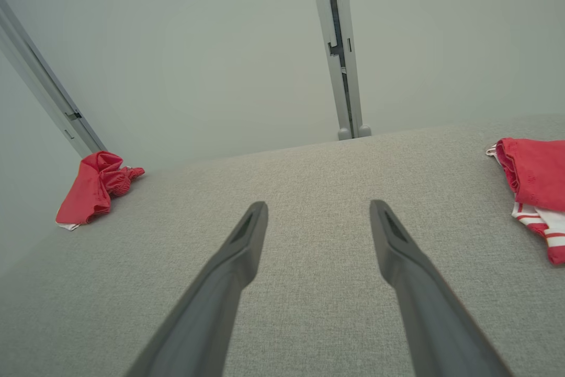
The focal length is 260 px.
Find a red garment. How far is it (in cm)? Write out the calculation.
Location: (101, 181)
Endpoints: (61, 223), (120, 158)
Span in pixels = sqrt((120 - 61)^2 + (223 - 158)^2) = 88 px
Actual span: about 17.2 cm
Distance from the camera = focal length * actual span / span in pixels = 260 * 17.2 / 88 = 50.8 cm
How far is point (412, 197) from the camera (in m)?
0.325
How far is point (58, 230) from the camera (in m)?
0.503
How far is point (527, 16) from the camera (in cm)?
61.7
